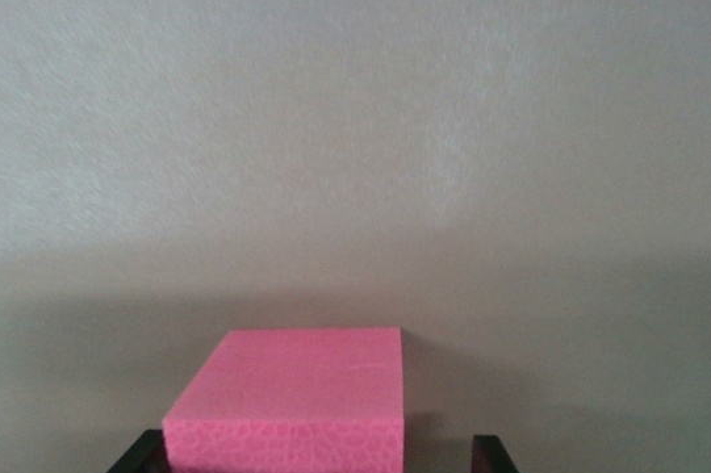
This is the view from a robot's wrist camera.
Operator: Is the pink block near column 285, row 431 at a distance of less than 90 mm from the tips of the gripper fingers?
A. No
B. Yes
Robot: B
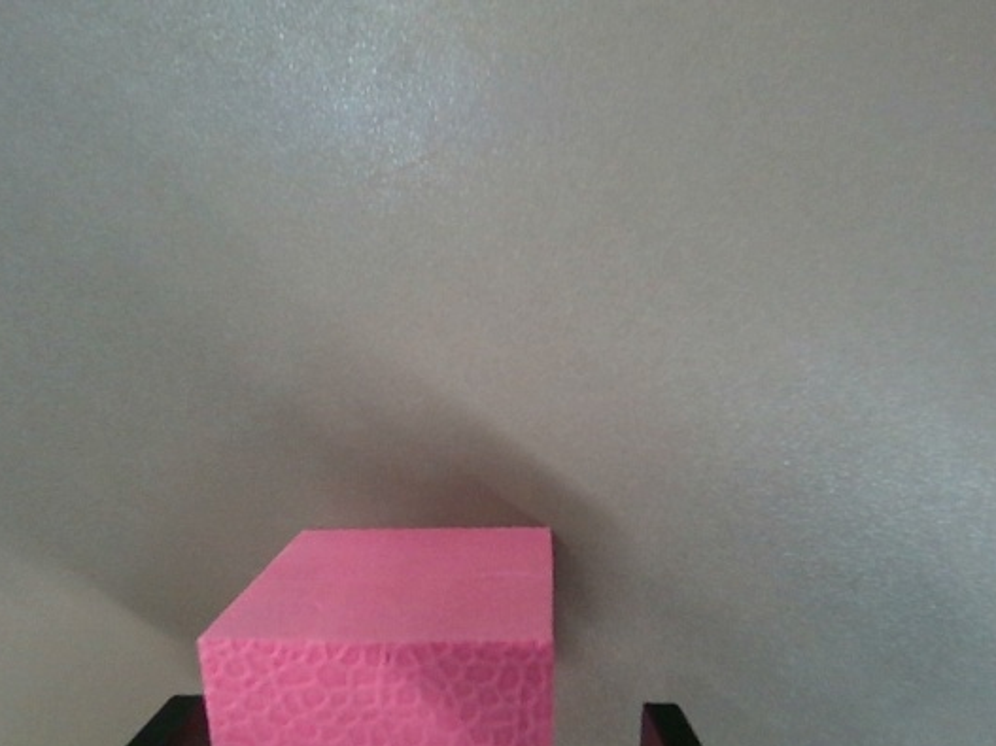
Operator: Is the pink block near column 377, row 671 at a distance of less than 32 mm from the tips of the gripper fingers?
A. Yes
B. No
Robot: B
